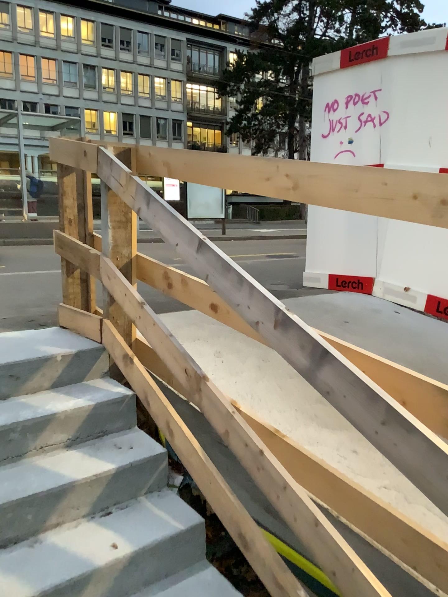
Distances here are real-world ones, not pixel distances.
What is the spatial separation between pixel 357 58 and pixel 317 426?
3336 millimetres

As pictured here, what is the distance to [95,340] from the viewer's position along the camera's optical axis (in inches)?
99.7

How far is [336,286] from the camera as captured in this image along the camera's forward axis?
4.57 metres

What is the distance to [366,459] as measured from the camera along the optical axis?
1914 mm

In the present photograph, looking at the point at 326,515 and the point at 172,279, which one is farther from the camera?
the point at 172,279

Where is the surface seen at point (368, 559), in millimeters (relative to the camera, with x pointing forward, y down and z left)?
(1550, 838, -455)

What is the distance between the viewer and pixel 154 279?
7.40ft

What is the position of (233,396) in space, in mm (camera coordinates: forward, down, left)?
(2289, 483, -48)

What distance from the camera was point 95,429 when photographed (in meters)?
2.17

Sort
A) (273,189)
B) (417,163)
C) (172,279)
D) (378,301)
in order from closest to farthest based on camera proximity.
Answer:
1. (273,189)
2. (172,279)
3. (417,163)
4. (378,301)

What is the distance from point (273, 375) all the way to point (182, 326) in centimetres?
78

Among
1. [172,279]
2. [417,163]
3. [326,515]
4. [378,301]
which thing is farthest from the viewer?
[378,301]

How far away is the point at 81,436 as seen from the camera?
2.12 metres

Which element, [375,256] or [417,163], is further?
[375,256]

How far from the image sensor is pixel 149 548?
1.76m

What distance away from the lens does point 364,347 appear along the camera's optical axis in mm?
3125

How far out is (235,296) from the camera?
162cm

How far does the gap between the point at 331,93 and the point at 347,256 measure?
1484mm

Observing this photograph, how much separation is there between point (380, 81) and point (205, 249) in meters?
3.13

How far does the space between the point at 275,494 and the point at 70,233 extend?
72.5 inches

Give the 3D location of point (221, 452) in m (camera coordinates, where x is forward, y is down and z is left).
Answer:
(2.17, 0.70, 0.01)

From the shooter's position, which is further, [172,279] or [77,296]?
[77,296]

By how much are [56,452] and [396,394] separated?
1.39m
